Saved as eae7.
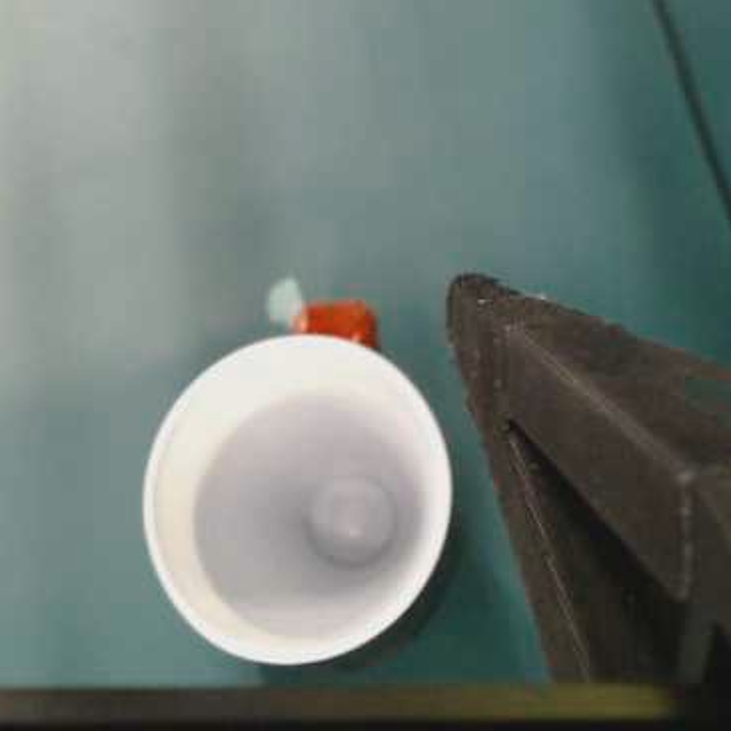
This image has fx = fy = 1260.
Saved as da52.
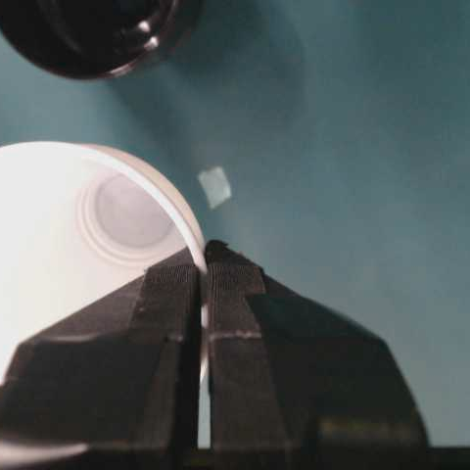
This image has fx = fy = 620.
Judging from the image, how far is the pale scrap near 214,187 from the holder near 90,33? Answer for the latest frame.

Best guess: 8.8 cm.

